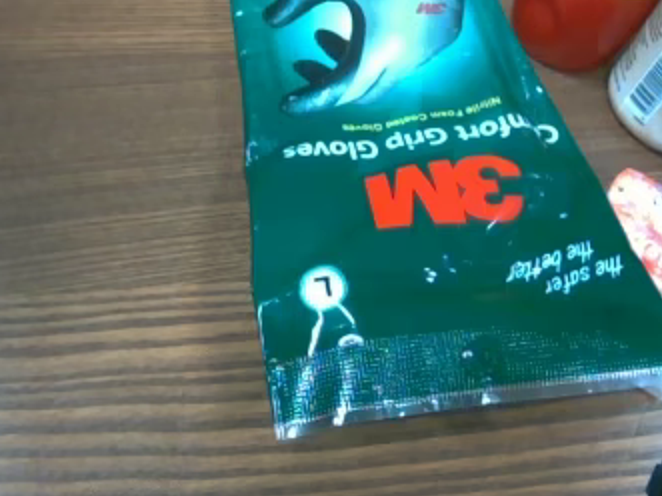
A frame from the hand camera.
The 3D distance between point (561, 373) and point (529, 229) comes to 5.2 cm.
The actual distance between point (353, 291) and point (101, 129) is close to 13.2 cm.
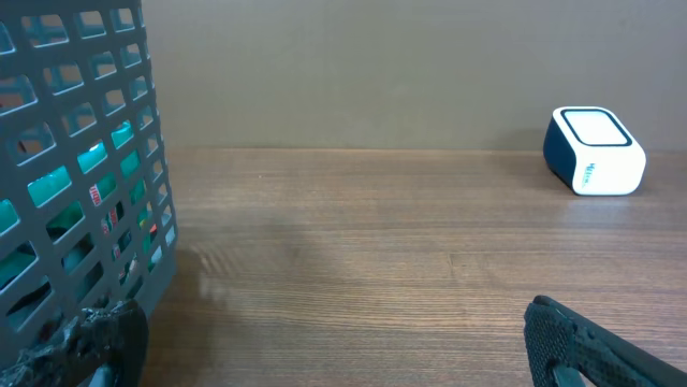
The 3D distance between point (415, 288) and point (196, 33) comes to 51.1 cm.
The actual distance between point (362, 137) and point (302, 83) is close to 13.8 cm.
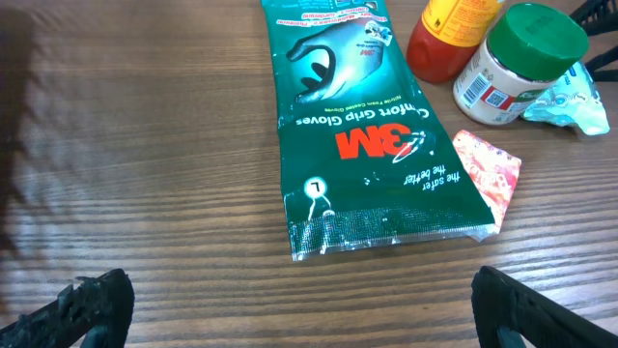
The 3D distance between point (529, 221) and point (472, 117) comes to 10.3 cm.
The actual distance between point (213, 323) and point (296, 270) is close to 6.2 cm.
